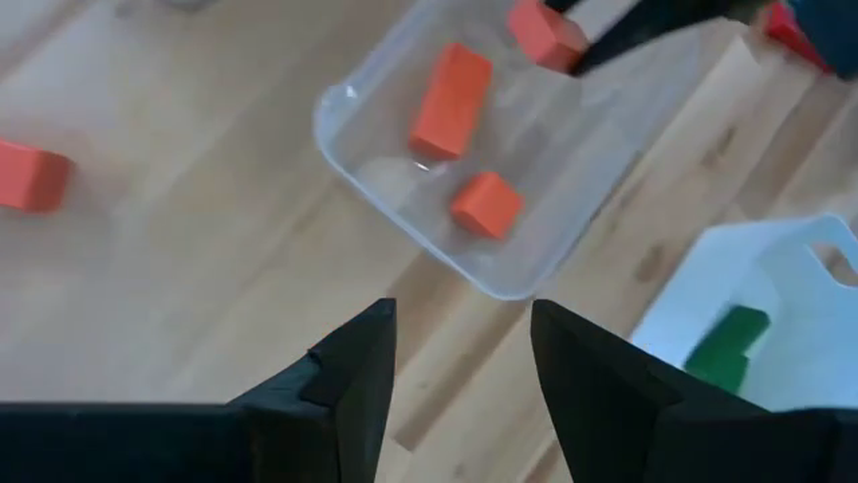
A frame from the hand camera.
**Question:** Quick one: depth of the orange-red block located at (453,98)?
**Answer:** Around 9.9 inches.

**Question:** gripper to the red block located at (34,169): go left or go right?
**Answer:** Left, as far as I can tell.

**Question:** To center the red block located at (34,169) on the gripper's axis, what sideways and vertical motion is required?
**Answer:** You'd move 7.6 inches left and 0.8 inches up.

